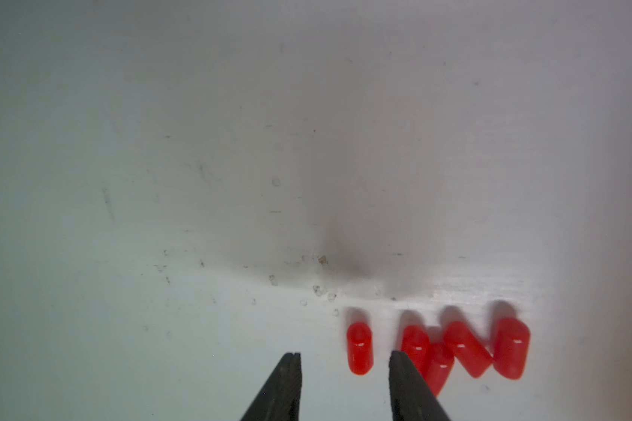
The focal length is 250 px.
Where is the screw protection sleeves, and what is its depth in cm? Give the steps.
Pixel: (360, 352)
Edges: (358, 321), (361, 375)
Span in pixels = √((361 - 358)² + (375 - 321)²) = 54 px
Physical span ≈ 2.5 cm
Depth = focal length · physical span / span in pixels = 250 · 2.5 / 54 = 11.6 cm
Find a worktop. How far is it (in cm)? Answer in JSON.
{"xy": [186, 175], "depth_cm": 11.1}
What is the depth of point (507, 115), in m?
0.084
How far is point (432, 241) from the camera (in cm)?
10.2
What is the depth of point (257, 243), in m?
0.116
